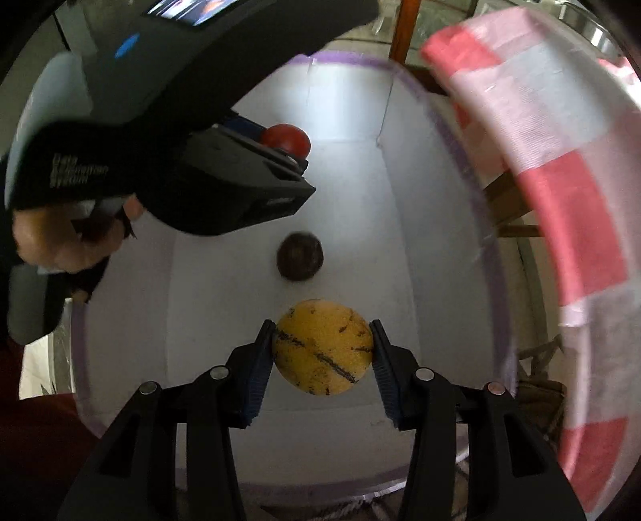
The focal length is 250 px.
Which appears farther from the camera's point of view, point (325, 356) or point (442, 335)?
point (442, 335)

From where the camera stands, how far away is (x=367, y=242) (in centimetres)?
23.0

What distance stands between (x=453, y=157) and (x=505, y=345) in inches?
4.80

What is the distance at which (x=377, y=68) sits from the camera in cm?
17.7

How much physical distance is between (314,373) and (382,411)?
0.114m

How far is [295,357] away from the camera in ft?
0.304

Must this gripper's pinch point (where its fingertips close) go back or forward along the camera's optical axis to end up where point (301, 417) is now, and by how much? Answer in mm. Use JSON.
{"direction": "forward", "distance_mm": 40}

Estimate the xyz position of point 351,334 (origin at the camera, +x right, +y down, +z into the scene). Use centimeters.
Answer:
(1.2, 2.7, 9.6)

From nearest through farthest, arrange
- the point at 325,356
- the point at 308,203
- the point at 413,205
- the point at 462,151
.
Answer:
the point at 325,356 < the point at 462,151 < the point at 413,205 < the point at 308,203

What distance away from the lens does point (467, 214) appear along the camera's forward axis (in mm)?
131

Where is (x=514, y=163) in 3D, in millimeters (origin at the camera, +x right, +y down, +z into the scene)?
(78, -41, 71)

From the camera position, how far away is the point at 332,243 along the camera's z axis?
0.229 metres

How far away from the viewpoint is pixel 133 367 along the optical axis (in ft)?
0.461

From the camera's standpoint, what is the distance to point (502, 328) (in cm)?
9.7

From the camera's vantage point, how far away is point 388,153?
0.802 feet

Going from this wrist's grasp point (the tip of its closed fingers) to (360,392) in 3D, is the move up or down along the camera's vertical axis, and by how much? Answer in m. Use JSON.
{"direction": "down", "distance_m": 0.069}

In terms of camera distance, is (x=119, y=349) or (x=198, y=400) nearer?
(x=198, y=400)

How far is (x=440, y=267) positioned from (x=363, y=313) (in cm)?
7.7

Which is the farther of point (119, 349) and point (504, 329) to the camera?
point (119, 349)

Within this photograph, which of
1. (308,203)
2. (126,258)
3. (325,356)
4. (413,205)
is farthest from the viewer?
(308,203)

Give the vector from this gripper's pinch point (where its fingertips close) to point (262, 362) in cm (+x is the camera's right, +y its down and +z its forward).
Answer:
(-2.5, 0.1, -3.9)

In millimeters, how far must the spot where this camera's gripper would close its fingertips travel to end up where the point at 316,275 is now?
94

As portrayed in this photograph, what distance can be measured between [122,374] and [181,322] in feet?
0.267

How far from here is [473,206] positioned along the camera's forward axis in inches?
4.91

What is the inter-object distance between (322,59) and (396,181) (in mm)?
147

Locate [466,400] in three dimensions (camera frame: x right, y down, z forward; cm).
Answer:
(5.0, 4.7, 6.5)

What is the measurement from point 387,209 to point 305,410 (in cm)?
20.4
